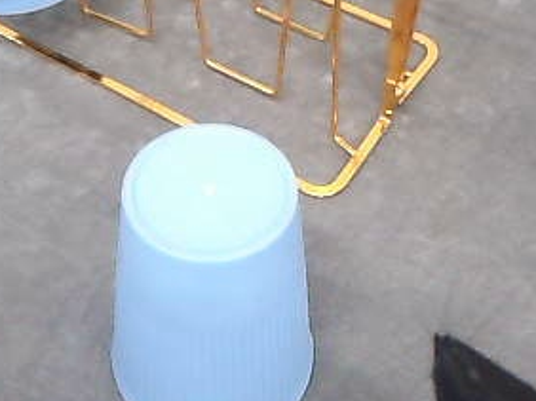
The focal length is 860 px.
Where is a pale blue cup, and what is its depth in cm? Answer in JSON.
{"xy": [213, 341], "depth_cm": 28.1}
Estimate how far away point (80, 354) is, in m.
0.352
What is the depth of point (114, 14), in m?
0.486
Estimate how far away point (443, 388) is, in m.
0.119
